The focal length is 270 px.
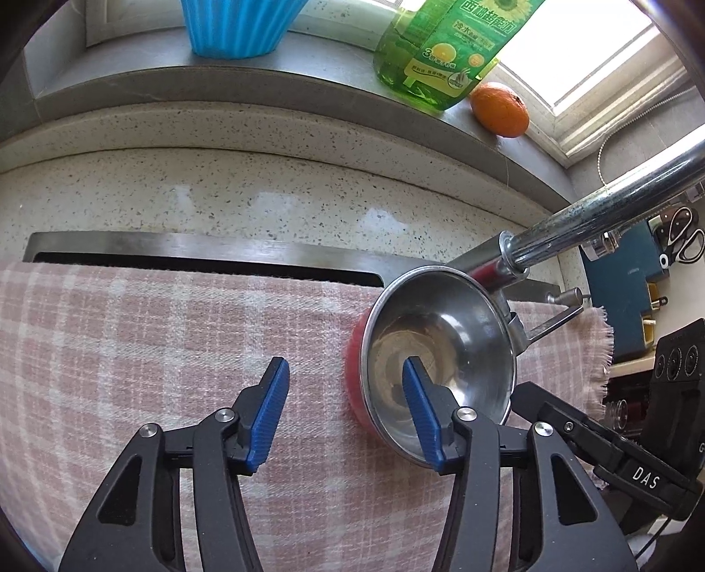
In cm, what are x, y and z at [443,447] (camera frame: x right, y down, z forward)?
(2.8, 4.6, 6.7)

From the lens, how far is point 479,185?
27.8cm

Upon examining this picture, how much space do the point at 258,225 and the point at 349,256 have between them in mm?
78

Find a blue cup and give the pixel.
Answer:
(238, 26)

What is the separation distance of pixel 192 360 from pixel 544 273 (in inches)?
18.08

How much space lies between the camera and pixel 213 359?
0.14 meters

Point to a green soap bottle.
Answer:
(440,53)

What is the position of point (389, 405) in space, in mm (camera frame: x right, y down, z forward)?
(26, 70, 157)

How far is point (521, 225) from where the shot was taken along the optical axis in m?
0.35

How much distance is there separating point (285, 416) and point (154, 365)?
0.08 metres

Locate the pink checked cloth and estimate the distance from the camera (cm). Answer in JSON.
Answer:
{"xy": [154, 352], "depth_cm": 12.6}

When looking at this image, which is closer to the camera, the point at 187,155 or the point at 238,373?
the point at 238,373

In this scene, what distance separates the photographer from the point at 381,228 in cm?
24.8

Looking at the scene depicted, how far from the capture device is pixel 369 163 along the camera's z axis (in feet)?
0.81

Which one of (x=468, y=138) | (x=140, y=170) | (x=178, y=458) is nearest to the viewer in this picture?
(x=178, y=458)

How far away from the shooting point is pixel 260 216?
20.8 centimetres

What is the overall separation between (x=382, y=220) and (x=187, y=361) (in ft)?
0.67

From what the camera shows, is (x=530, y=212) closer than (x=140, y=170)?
No

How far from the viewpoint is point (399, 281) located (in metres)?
0.13

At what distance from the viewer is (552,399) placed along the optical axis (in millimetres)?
104
